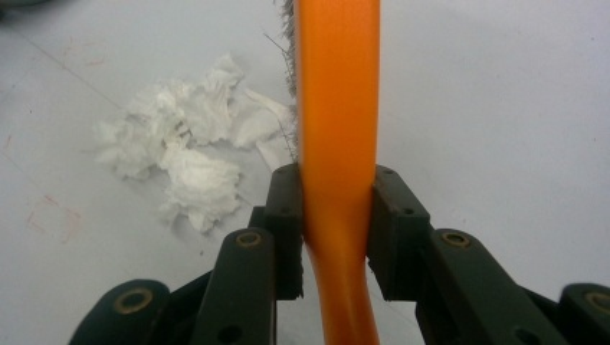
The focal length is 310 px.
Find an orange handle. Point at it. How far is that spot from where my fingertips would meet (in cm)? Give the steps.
Where the fingertips would meet: at (328, 196), depth ≈ 11.2 cm
Orange handle: at (337, 23), depth ≈ 8.2 cm
Forward = object depth − fingertip depth = 8.2 − 11.2 = -3.0 cm
Right of the fingertips ≈ 0.0 cm
Down from the fingertips ≈ -4.8 cm
Straight-line distance = √(forward² + right² + down²) = √((-3.0)² + 0.0² + (-4.8)²) = 5.7 cm
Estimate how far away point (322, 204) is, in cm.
9.2
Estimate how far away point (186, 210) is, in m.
0.226
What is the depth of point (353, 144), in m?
0.089
